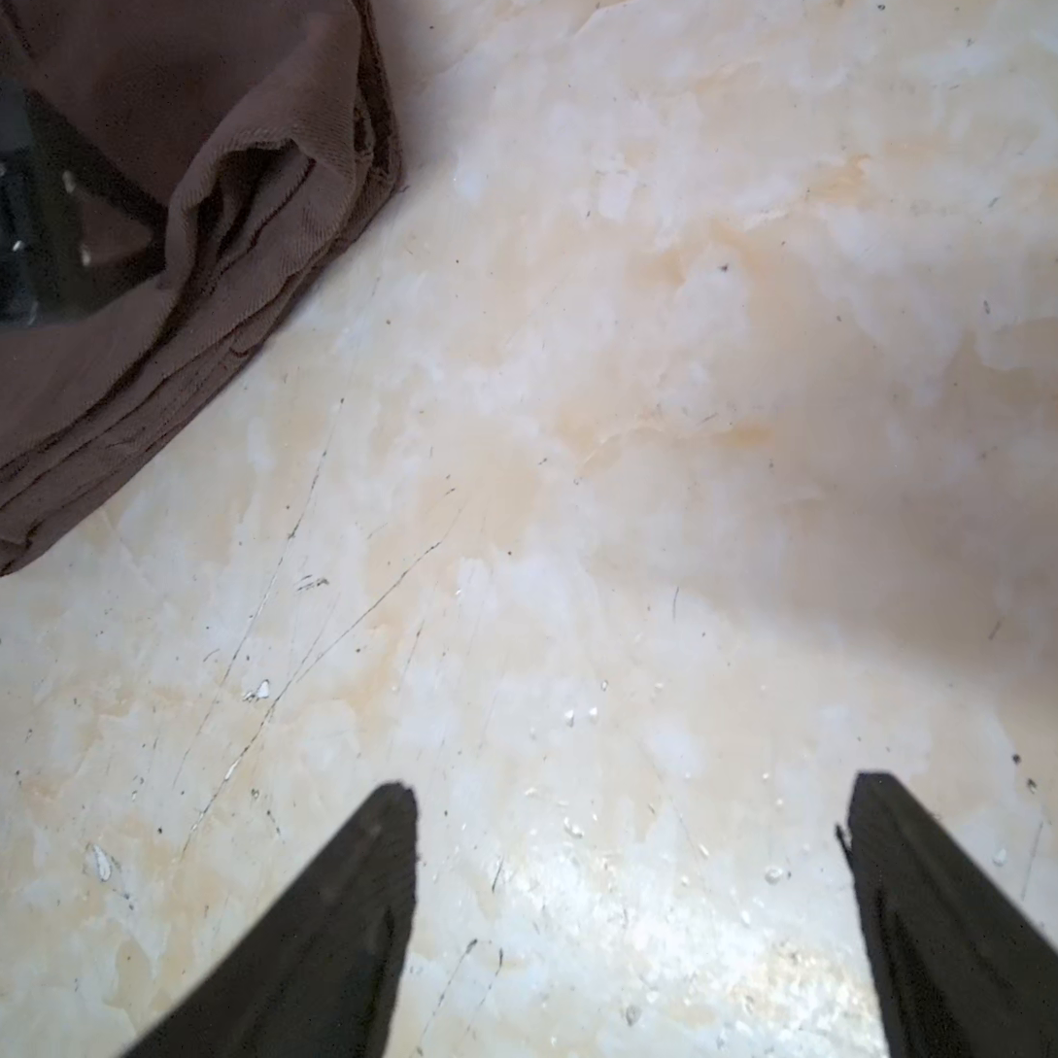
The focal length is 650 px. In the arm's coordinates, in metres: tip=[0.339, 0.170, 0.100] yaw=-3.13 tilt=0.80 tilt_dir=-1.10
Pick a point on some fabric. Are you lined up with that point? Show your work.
Fabric: pixel (66, 408)
Where the gripper would land if lowered vertically: (763, 750)
Offset right in the image ≈ -0.297 m
Offset up in the image ≈ 0.118 m
Image right, in the arm's axes = (cos(yaw), sin(yaw)) = (cos(-3.13), sin(-3.13)) = (-1.000, -0.012)
Image up, in the arm's axes = (-sin(yaw), cos(yaw)) = (0.012, -1.000)
Move = offset right × image right + offset up × image up = -0.297 × (-1.000, -0.012) + 0.118 × (0.012, -1.000) = (0.298, -0.114) m
New position = tip + move = (0.339, 0.170) + (0.298, -0.114) = (0.637, 0.056) m
Length of the move = √(0.298² + (-0.114)²) = 0.319 m
Lined up (within 0.02 m)? 0.319 ≥ 0.02, so no
